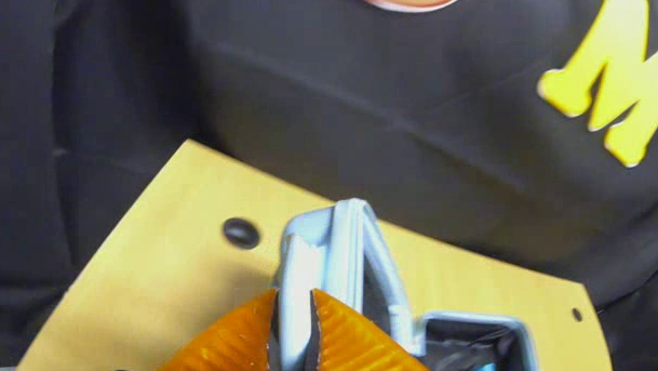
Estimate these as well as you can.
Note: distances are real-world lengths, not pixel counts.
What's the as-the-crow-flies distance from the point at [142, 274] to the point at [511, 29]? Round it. around 57 cm
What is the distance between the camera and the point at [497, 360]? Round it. around 43 cm
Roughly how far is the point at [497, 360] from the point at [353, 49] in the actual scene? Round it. around 57 cm
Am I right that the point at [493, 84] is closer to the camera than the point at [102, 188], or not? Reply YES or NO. YES
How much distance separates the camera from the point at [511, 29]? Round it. around 38 cm
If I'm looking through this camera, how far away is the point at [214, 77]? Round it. around 44 cm
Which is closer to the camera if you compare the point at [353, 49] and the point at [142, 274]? the point at [142, 274]
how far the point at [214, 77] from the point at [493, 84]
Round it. around 40 cm
